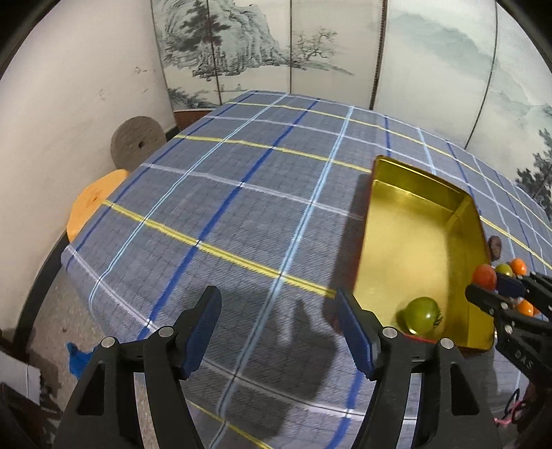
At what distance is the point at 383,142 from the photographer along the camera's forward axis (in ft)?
1.247

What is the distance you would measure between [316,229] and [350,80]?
87.1cm

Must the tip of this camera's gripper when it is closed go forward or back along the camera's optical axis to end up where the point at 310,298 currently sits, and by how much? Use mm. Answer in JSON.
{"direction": "forward", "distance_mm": 65}

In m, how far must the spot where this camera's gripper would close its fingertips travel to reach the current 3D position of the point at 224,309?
0.086

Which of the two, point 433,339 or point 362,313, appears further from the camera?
point 433,339

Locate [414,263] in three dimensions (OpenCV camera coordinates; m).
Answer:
(0.163, 0.035, 0.212)

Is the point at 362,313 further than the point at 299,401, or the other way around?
the point at 299,401

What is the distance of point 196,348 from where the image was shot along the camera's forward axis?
0.073 meters

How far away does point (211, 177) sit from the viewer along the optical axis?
0.307 metres

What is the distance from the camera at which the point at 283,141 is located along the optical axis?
1.209 feet

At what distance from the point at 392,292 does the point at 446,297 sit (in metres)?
0.081

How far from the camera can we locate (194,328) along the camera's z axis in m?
0.076

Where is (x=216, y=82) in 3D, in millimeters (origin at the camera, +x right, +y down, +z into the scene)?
(-387, -983, 1077)

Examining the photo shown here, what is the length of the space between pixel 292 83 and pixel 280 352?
47.83 inches

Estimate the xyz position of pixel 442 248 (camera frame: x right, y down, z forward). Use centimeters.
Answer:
(22.4, 2.0, 22.1)

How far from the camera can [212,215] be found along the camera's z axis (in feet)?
0.858

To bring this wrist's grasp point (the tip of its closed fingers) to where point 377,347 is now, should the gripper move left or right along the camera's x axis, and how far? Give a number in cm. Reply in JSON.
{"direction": "right", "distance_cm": 3.9}

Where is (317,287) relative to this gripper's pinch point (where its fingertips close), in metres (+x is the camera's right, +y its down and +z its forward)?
(0.041, 0.019, 0.071)

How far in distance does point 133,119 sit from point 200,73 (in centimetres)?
56.1

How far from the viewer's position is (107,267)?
21.3 cm

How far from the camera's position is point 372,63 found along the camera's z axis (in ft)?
1.927

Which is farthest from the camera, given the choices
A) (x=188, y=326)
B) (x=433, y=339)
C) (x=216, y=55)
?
(x=216, y=55)

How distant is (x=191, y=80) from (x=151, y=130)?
472mm

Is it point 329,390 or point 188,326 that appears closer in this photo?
point 188,326

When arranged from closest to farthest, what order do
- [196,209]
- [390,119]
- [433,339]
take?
1. [433,339]
2. [196,209]
3. [390,119]

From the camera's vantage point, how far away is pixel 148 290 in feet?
0.651

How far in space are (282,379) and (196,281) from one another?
0.130 meters
